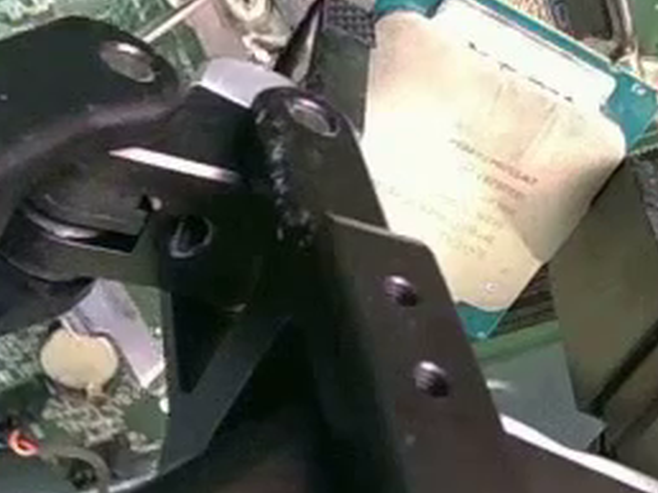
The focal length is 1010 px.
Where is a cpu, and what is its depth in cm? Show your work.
Position in the image: (493, 157)
Edge pixels: (367, 60), (576, 220)
Span in pixels = sqrt((576 - 367)^2 + (220 - 60)^2) = 263 px
Actual span ≈ 3.9 cm
Depth = focal length * actual span / span in pixels = 1010 * 3.9 / 263 = 15.0 cm
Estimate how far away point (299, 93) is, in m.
0.120
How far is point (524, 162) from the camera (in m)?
0.146
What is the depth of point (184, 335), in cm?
11.0
